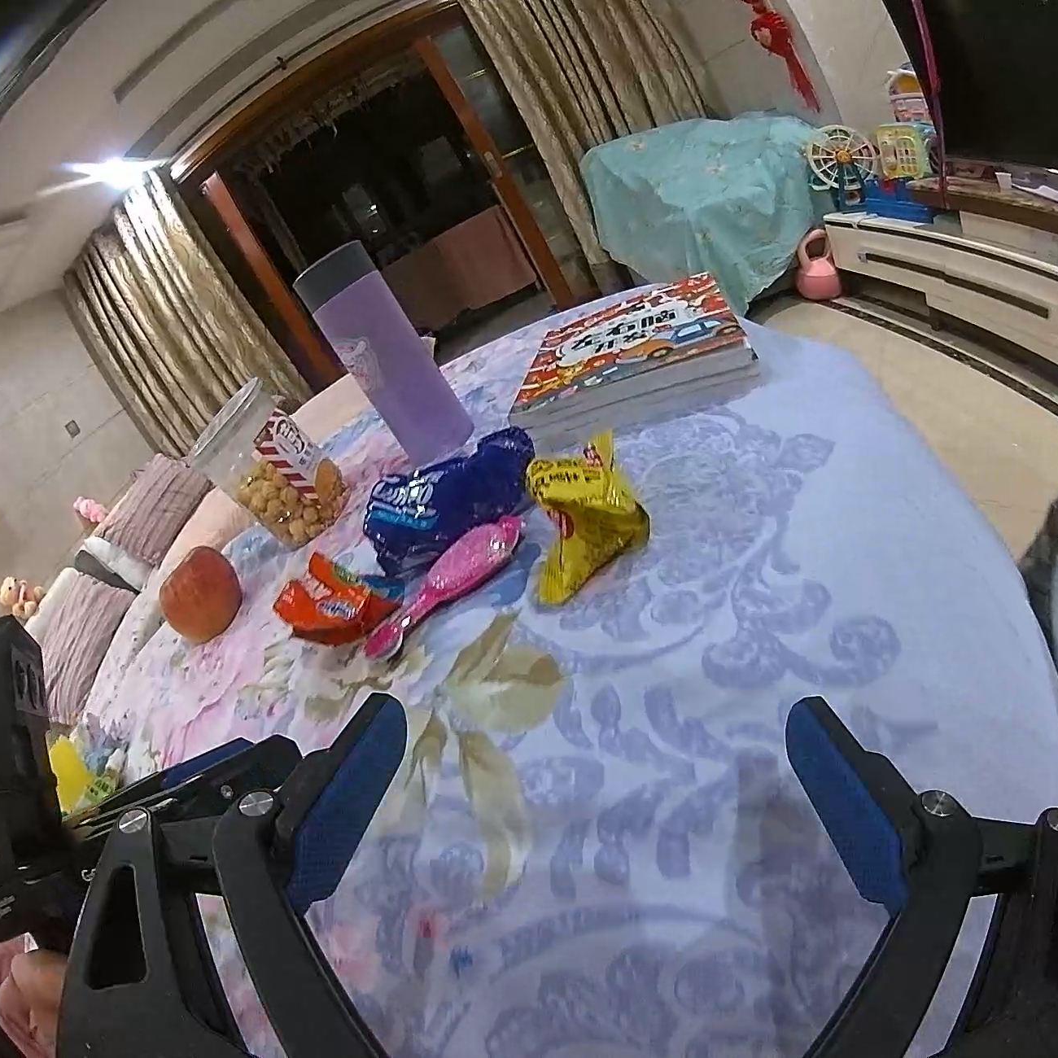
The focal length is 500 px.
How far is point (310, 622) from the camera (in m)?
0.23
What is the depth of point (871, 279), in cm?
129.6
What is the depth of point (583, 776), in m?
0.15
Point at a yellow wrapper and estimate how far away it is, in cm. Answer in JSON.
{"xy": [583, 494], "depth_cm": 19.6}
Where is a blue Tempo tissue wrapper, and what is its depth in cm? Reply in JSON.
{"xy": [421, 512], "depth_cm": 26.3}
